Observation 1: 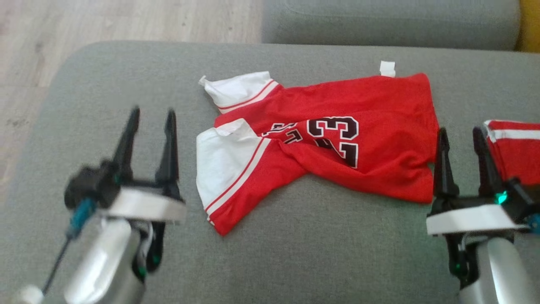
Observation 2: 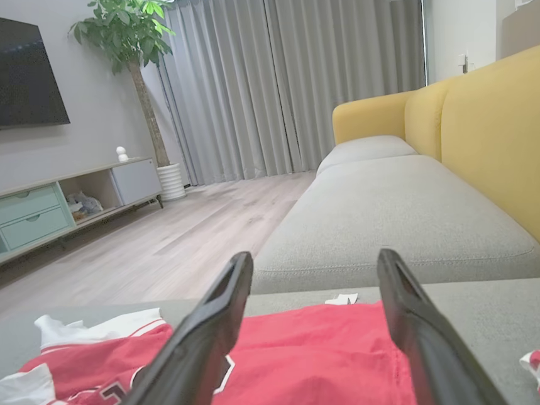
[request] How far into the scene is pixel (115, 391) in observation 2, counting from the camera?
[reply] 0.8 feet
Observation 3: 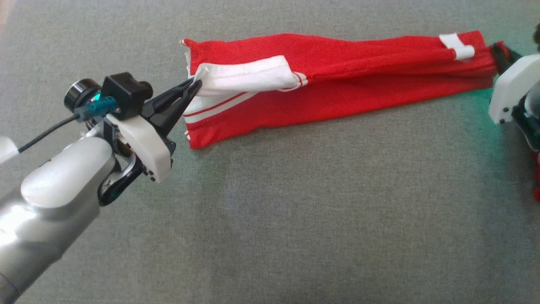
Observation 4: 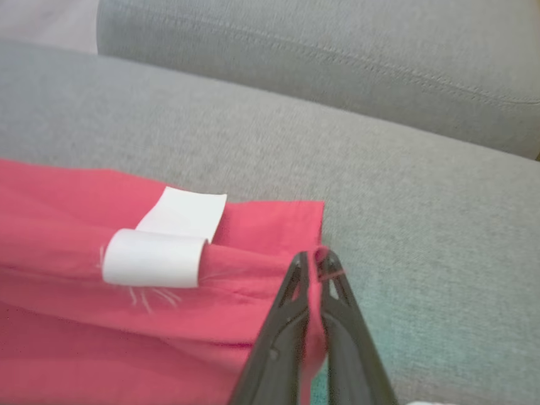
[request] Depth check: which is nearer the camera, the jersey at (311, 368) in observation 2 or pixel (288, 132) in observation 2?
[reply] the jersey at (311, 368) in observation 2
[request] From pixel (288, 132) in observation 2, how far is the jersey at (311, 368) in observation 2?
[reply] 11.9 feet
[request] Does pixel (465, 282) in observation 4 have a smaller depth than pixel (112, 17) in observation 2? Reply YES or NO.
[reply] YES
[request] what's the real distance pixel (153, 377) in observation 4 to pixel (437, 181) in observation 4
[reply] 0.6 feet
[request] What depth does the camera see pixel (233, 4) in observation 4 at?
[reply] 1.1 feet
